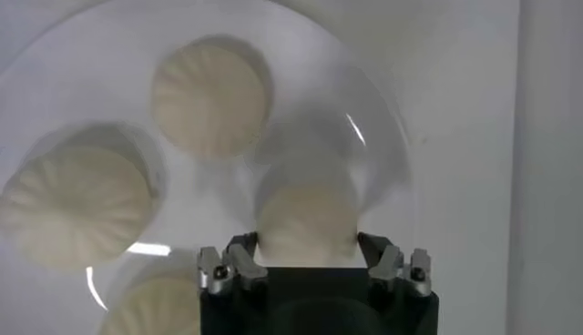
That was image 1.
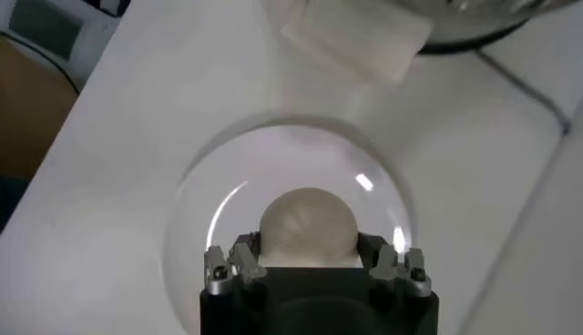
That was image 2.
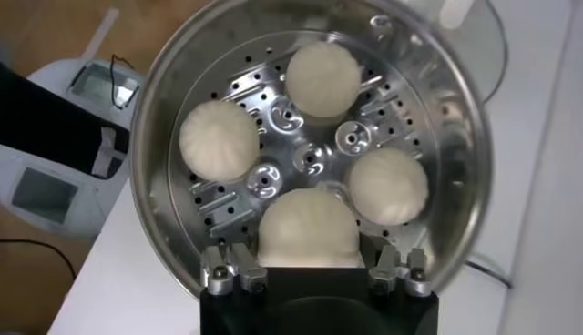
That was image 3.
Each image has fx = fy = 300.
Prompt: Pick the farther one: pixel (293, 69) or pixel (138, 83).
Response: pixel (138, 83)

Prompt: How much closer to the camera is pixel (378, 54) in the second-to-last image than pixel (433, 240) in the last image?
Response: 6.6 centimeters

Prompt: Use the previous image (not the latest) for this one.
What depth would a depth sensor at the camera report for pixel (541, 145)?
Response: 42.9 centimeters

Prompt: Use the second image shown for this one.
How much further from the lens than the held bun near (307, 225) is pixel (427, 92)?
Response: 17.5 centimeters

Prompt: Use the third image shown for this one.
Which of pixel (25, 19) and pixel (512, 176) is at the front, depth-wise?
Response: pixel (512, 176)

